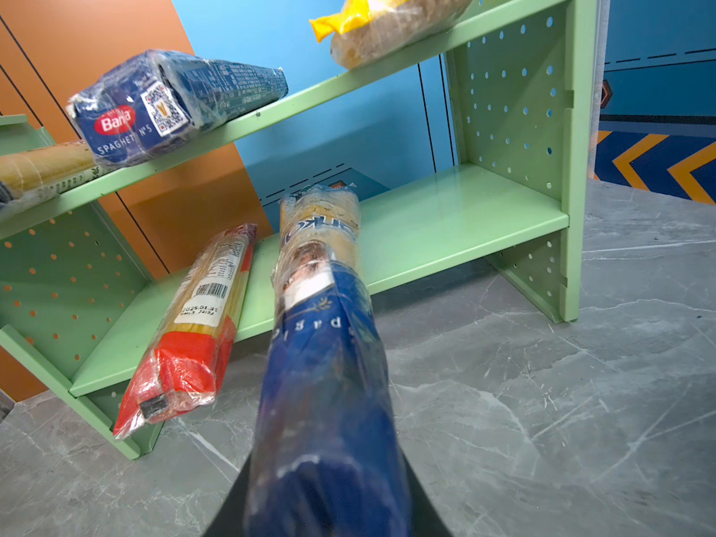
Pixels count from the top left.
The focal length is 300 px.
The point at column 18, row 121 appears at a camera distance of 29.6cm.
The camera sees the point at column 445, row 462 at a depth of 26.2cm.
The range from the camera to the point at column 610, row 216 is 46.1cm.
